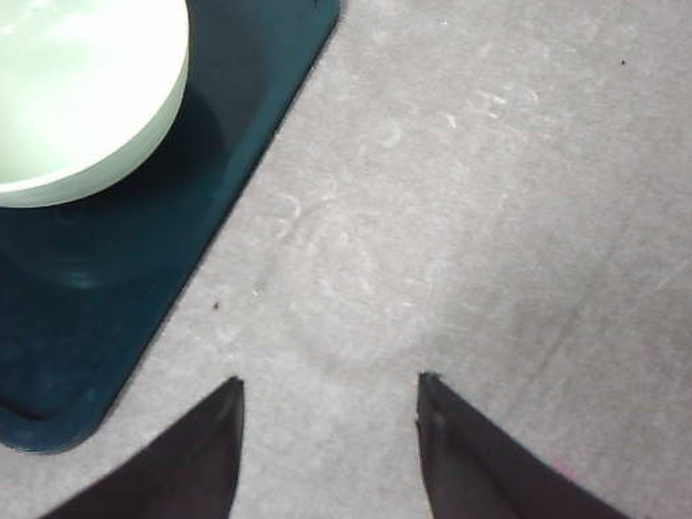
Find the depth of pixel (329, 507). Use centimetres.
From where the picture was taken, pixel (329, 507) is about 24.2 centimetres away.
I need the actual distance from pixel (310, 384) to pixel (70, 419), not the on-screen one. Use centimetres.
Pixel (310, 384) and pixel (70, 419) sit about 9.6 centimetres from each other.
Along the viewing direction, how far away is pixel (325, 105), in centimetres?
In this image, the depth of pixel (325, 105) is roughly 30.0 centimetres.
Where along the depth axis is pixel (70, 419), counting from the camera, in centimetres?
The camera sees pixel (70, 419) at a depth of 24.1 centimetres.
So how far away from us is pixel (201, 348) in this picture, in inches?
The range from the camera to pixel (201, 348) is 10.2 inches.
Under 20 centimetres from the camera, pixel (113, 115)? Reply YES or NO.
NO
